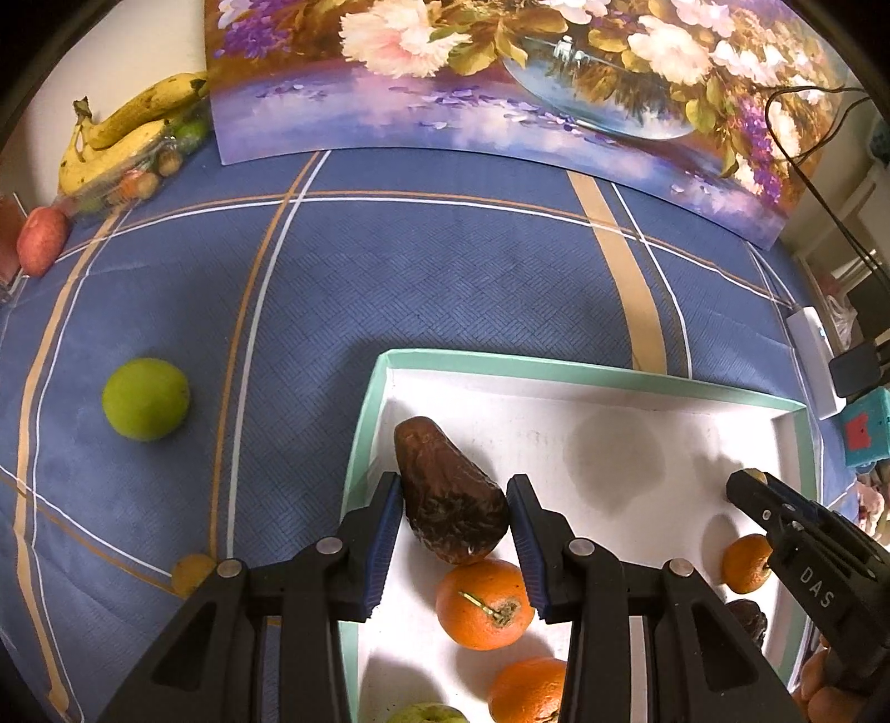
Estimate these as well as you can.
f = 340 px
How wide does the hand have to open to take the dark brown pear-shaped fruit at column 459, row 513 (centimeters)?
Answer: Around 2.9 cm, I'd say.
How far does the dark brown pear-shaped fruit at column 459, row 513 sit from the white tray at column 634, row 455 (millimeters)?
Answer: Straight line: 101 mm.
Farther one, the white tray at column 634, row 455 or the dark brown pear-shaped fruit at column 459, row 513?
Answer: The white tray lies farther out.
